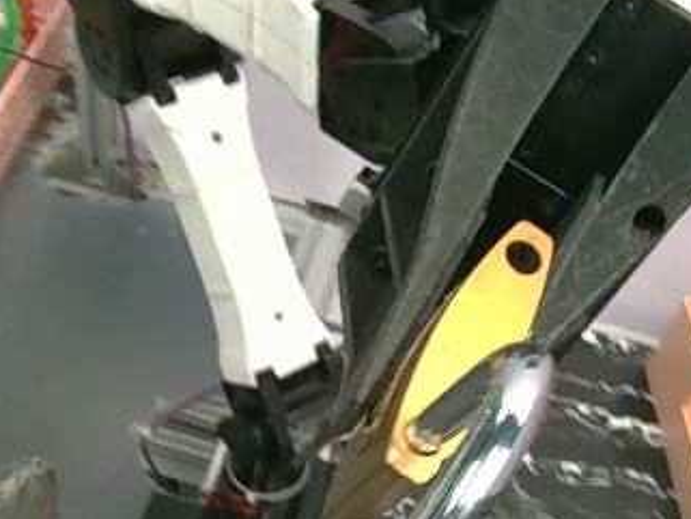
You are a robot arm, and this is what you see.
Given 0.2 metres, is the spot at pixel column 399, row 82 nearer the camera than that?
no
Depth of the spot at pixel column 651, row 231 from the viewer? Answer in m.
roughly 0.233 metres
From the camera, how far is the spot at pixel column 403, row 63? Answer in m.
roughly 0.357 metres
Answer this for the image: the spot at pixel column 511, row 123 closer to the camera than the spot at pixel column 371, row 253?
yes
Out of the spot at pixel column 214, row 11 and the spot at pixel column 166, row 319, which one is the farther away?
the spot at pixel column 166, row 319
What is the Euclidean distance between the spot at pixel column 511, row 123 and the spot at pixel column 399, row 82? Answer in m.
roughly 0.138 metres
